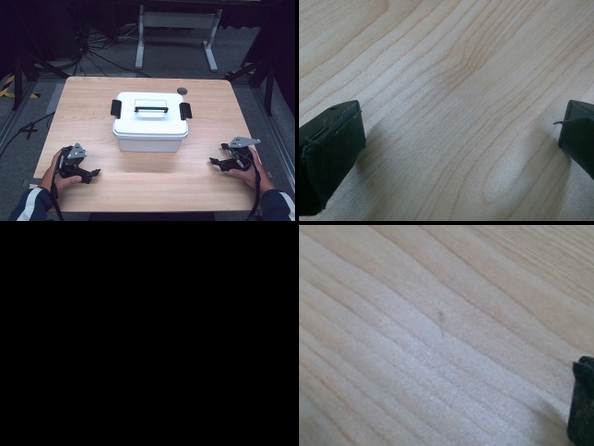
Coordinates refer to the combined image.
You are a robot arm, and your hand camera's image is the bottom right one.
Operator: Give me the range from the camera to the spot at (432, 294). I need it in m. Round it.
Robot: 0.13m.
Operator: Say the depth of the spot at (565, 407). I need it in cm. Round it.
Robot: Approximately 11cm.
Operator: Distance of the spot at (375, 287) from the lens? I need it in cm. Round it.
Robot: Somewhere near 12cm.
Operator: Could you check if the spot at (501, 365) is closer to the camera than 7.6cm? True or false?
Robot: False.
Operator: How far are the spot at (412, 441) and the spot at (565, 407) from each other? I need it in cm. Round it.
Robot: About 5cm.
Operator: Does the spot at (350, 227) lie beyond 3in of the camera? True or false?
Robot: True.
